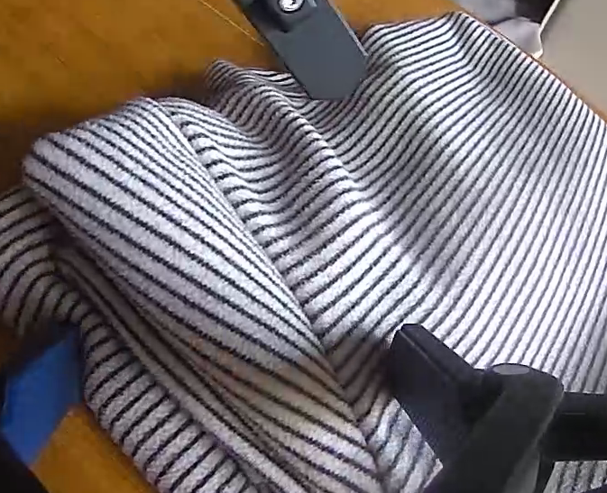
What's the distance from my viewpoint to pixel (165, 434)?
0.144 m.
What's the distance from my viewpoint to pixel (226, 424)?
0.144 m.
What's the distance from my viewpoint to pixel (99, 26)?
0.280 m.
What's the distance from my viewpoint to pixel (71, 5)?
0.283 m.
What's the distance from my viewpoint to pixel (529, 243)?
0.220 m.
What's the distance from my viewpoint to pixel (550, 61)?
0.847 m.
